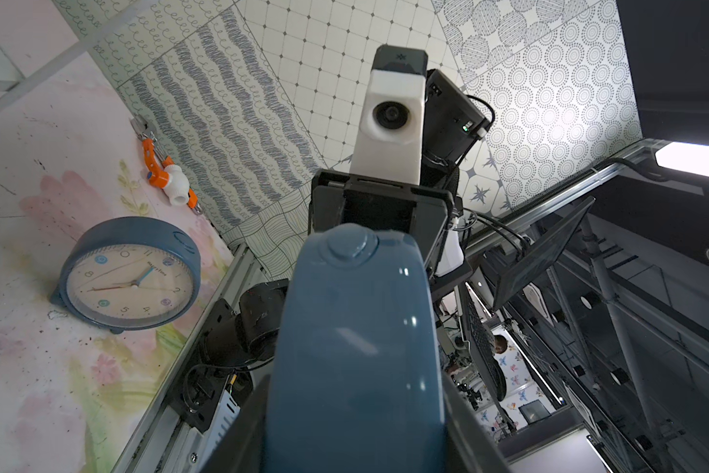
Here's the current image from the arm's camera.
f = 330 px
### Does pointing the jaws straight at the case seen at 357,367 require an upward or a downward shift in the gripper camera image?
up

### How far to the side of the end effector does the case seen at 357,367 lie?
right 1 mm

